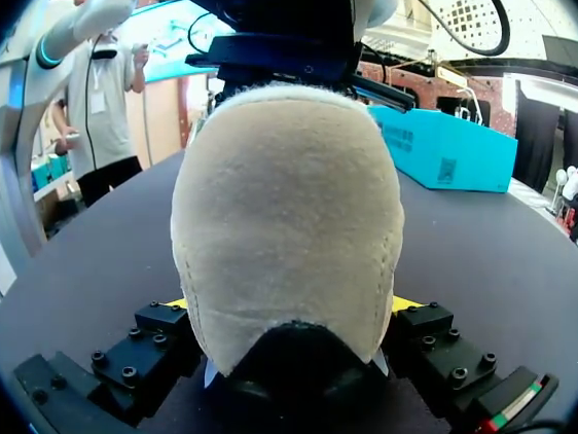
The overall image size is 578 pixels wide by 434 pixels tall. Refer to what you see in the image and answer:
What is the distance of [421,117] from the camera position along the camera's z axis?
32.0 centimetres

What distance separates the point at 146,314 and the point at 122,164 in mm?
1055

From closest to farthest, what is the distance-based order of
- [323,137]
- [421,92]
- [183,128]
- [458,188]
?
[323,137] → [458,188] → [183,128] → [421,92]

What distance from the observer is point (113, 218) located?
0.821ft

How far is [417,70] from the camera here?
14.392 ft

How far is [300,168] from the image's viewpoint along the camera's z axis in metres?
0.05

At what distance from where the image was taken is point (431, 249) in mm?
183

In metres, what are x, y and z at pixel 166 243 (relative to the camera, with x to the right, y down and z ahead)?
(-0.129, 0.028, 0.201)

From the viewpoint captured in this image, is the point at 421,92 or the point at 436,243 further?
the point at 421,92

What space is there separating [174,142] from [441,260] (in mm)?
4795

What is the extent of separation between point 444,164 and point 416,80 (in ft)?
21.80

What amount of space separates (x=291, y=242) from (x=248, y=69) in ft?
0.32

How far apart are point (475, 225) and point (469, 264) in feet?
0.35

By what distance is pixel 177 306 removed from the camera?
0.08 m

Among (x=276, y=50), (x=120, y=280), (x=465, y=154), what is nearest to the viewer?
(x=276, y=50)

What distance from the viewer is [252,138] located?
0.05 metres

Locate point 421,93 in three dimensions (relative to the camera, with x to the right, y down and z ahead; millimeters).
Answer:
(3796, -3588, 4653)

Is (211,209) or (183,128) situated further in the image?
(183,128)

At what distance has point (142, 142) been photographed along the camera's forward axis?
2.51 meters

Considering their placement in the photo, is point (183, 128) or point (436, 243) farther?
point (183, 128)

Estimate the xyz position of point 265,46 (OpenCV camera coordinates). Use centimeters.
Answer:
(-1.2, -8.5, 8.3)

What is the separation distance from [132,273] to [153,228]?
0.08 m

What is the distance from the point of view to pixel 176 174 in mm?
427
